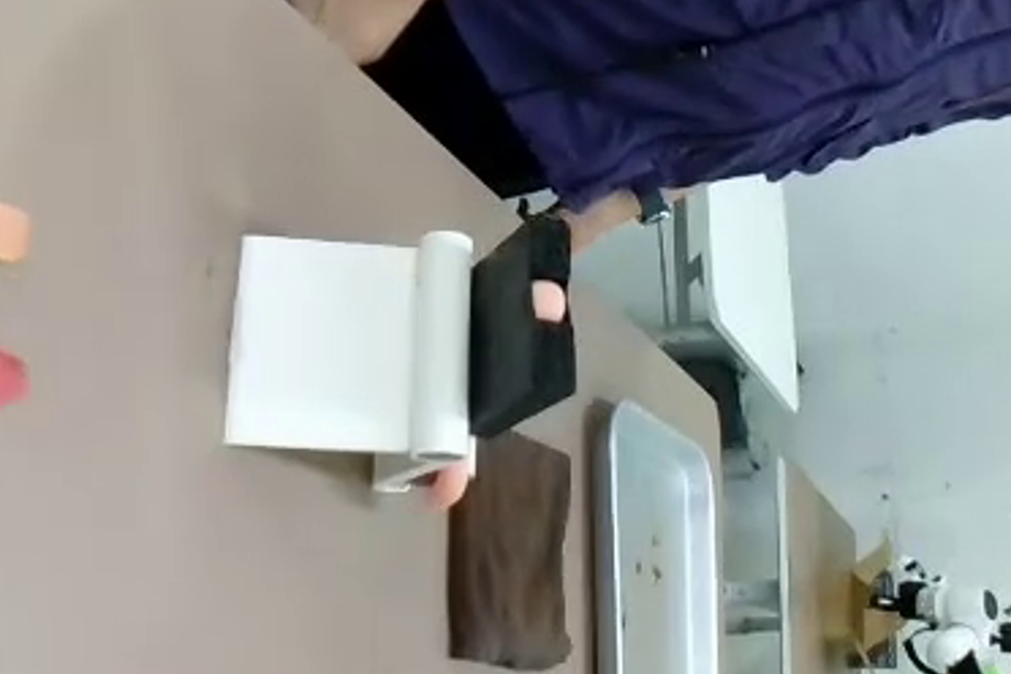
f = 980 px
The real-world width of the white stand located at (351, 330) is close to 4 inches.
